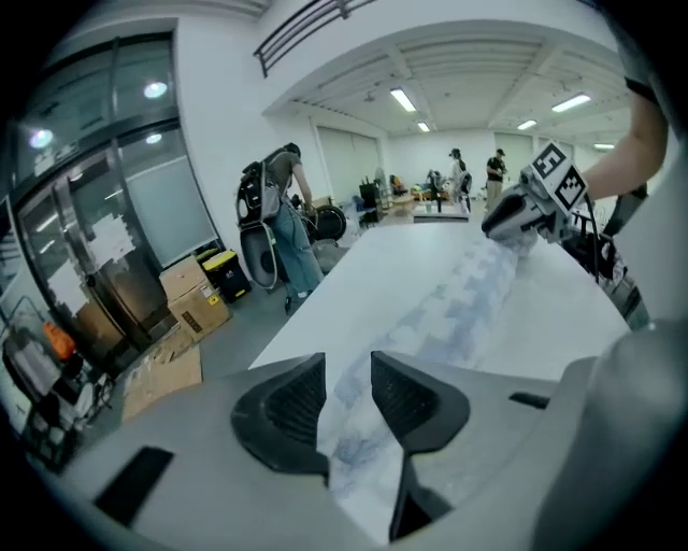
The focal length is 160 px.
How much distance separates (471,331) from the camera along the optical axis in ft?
0.49

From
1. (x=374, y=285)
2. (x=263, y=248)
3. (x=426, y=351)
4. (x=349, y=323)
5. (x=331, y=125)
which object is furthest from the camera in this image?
(x=331, y=125)

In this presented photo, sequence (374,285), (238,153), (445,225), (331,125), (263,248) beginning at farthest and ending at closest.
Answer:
(331,125) > (238,153) > (263,248) > (445,225) > (374,285)

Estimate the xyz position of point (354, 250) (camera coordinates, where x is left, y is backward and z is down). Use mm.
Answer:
(-22, -439, -63)

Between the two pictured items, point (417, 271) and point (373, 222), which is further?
point (373, 222)

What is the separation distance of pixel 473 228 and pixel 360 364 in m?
0.47

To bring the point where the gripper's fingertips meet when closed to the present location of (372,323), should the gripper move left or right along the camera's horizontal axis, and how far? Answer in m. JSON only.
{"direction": "right", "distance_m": 0.027}

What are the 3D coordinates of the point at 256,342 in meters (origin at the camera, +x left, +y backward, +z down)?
(0.775, -1.235, 0.602)

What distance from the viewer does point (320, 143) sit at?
9.669 feet

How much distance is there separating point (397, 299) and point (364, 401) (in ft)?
0.49

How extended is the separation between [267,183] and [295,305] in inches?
44.36

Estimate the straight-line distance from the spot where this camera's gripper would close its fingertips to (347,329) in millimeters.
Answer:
107

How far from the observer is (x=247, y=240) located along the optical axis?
105.3cm

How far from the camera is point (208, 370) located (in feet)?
3.29

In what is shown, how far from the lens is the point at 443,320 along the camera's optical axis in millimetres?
176

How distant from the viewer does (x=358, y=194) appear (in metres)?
4.41

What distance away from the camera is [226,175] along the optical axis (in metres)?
1.74

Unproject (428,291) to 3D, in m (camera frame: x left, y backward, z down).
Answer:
(-0.126, -0.233, 0.028)

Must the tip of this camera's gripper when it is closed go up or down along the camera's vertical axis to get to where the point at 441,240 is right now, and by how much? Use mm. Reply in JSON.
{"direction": "up", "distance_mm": 136}

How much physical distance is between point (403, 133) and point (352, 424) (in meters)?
7.19

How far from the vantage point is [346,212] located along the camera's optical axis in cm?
306.7

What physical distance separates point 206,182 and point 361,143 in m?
4.63

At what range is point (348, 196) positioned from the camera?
4.11 meters

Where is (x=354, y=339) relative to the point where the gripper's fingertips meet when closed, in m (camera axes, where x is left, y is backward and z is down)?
(-0.002, -0.086, 0.030)

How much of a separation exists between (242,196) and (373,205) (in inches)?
150.46

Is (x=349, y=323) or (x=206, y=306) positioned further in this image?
(x=206, y=306)

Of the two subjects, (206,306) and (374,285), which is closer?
(374,285)
